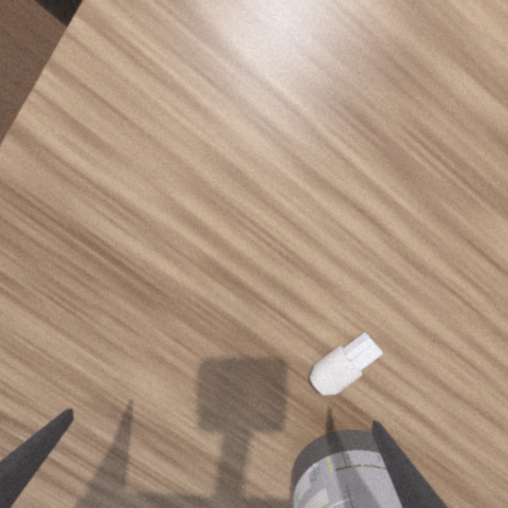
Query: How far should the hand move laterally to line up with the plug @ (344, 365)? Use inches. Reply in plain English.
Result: The sideways correction needed to align the end effector with the plug @ (344, 365) is 2.2 in right.
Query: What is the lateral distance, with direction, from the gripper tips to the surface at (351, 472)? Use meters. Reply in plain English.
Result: To be in line with the surface at (351, 472), the fingertips should slide 0.059 m right.
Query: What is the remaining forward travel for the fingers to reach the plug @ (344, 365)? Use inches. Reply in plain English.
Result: The remaining forward travel before the fingers are even with the plug @ (344, 365) is 1.9 in.
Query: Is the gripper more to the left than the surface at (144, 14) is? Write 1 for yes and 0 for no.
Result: 0
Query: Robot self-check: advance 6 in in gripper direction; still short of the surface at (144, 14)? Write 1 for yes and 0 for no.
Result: 0
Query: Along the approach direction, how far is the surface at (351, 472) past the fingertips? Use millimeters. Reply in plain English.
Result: The remaining forward travel before the fingers are even with the surface at (351, 472) is 36 mm.
